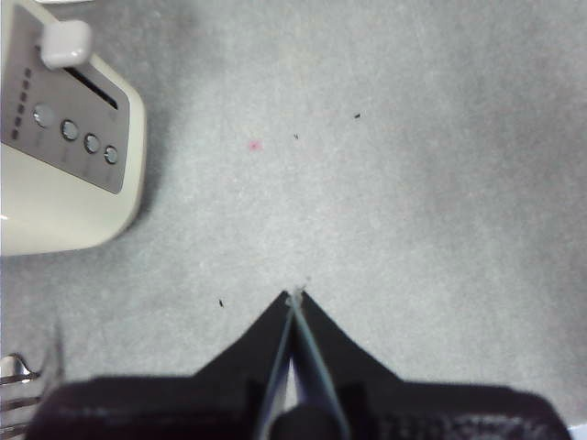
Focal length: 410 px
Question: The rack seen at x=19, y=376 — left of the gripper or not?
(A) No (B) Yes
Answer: B

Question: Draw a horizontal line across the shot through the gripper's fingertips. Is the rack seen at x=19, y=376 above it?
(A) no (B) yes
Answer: A

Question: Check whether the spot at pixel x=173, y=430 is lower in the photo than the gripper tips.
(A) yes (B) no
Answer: A

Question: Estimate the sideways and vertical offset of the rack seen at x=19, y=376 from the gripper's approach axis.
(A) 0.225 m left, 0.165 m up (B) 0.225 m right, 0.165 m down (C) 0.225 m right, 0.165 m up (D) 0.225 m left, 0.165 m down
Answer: D

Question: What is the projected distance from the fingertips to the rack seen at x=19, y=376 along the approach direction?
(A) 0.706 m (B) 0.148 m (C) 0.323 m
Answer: B

